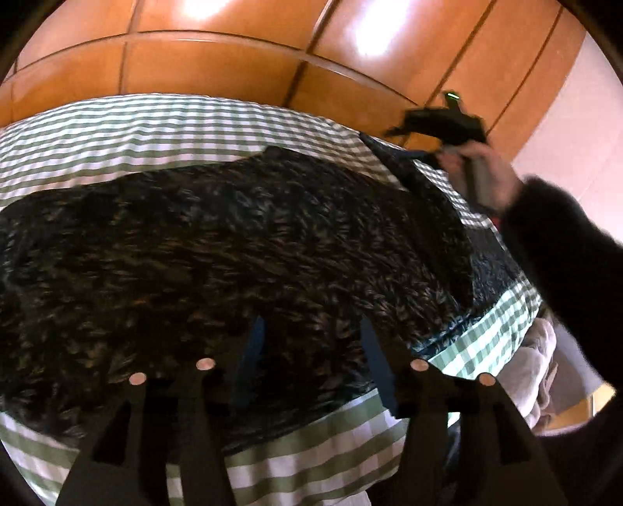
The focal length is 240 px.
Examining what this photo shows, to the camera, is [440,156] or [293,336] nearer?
[293,336]

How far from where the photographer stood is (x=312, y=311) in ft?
0.52

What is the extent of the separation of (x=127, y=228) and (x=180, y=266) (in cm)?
5.4

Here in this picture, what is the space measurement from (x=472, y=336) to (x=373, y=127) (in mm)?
611

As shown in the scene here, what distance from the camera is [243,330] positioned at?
130mm

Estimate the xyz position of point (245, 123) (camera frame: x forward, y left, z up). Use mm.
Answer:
(336, 106, 225)

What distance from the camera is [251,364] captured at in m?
0.09

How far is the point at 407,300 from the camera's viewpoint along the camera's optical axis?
20.4 centimetres

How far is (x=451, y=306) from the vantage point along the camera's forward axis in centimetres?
22.6

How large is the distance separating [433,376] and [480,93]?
94.6 cm

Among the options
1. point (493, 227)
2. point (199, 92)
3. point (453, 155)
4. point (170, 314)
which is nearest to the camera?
point (170, 314)

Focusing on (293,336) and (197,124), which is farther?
(197,124)

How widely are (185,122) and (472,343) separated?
1.630 feet

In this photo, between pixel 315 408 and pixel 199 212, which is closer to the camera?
pixel 315 408

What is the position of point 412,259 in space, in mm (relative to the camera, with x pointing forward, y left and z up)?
(250, -113, 2)

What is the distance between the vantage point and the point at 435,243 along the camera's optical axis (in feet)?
0.97

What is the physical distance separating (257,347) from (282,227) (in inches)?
4.64

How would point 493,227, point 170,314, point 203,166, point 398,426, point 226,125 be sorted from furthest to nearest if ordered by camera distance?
point 493,227 → point 226,125 → point 203,166 → point 398,426 → point 170,314

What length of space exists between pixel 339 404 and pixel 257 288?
9.0cm

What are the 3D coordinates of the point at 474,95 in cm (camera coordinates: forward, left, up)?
(52.7, -56.2, 56.8)

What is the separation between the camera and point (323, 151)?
0.36 metres

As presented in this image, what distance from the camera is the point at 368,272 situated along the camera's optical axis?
0.20 m

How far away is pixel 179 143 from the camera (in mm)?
248
